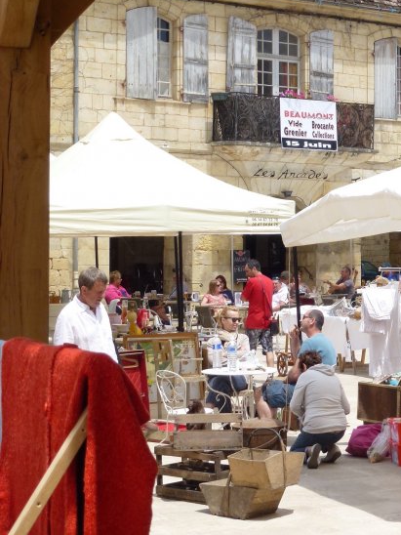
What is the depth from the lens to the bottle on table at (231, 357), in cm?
1019.5
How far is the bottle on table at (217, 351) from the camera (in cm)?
1067.2
